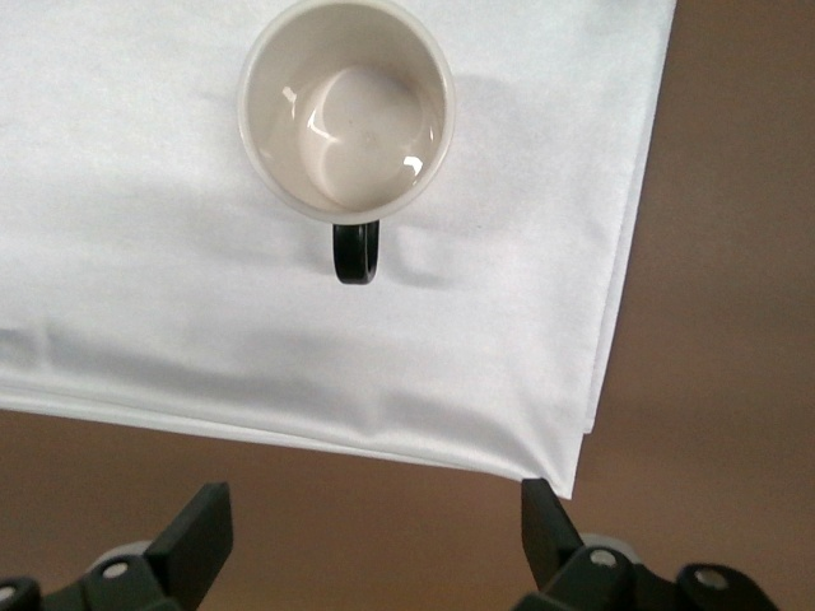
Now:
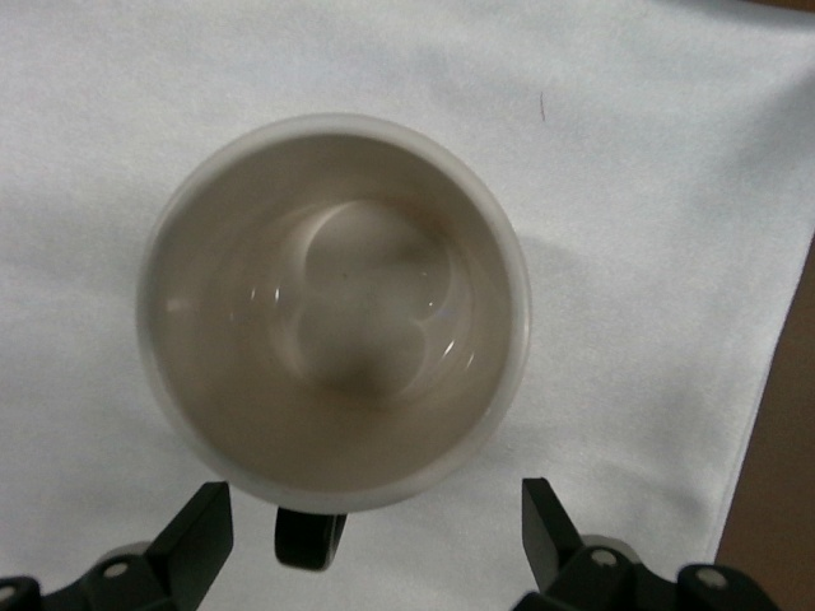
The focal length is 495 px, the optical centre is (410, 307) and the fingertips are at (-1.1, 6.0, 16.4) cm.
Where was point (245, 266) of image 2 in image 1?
[286, 117]
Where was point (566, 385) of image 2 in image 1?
[510, 175]
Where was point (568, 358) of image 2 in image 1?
[509, 156]
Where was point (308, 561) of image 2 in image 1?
[355, 274]
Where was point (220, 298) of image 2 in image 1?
[276, 135]
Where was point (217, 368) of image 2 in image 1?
[283, 175]
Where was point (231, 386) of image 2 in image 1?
[292, 186]
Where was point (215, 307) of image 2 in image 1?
[275, 140]
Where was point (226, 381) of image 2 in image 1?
[289, 183]
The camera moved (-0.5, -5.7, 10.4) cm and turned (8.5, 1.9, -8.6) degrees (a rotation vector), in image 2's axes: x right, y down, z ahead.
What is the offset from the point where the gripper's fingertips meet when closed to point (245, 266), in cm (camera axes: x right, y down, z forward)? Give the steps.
In image 1: (286, 117)
Lens distortion: small
Corrected for the turn = (286, 117) rotated by (-8.5, -1.9, 8.6) degrees = (298, 179)
Parallax in y = 179 - 266 = -87 px
Pixels from centre = 179 - 307 = -128 px
Depth = (focal length * move down - pixels from centre * move ahead) / parallax = (495 * (-5.7) - (-128) * 10.4) / (-87) = (-2821.5 - (-1331.2)) / (-87) = -1490.3 / (-87) = 17.1 cm
Right of the camera = (x - centre x) * depth / focal length = (245 - 410) * 17.1 / 495 = -5.7 cm
Down from the camera = (y - centre y) * depth / focal length = (266 - 307) * 17.1 / 495 = -1.4 cm
From the fingertips = (right, down, depth) - fingertips = (-5.7, -1.4, 17.1) - (-1.1, 6.0, 16.4) = (-4.6, -7.4, 0.7) cm
If I closed now, would that point be between the fingertips? no
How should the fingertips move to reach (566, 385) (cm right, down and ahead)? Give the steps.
In image 1: (510, 175)
Lens distortion: small
Corrected for the turn = (510, 175) rotated by (-8.5, -1.9, 8.6) degrees = (503, 266)
Parallax in y = 266 - 385 = -119 px
Pixels from centre = 266 - 307 = -41 px
Depth = (focal length * move down - pixels from centre * move ahead) / parallax = (495 * (-5.7) - (-41) * 10.4) / (-119) = (-2821.5 - (-426.4)) / (-119) = -2395.1 / (-119) = 20.1 cm
Right of the camera = (x - centre x) * depth / focal length = (566 - 410) * 20.1 / 495 = 6.3 cm
Down from the camera = (y - centre y) * depth / focal length = (385 - 307) * 20.1 / 495 = 3.2 cm
From the fingertips = (right, down, depth) - fingertips = (6.3, 3.2, 20.1) - (-1.1, 6.0, 16.4) = (7.4, -2.8, 3.7) cm
If I closed now, would that point be between the fingertips? no
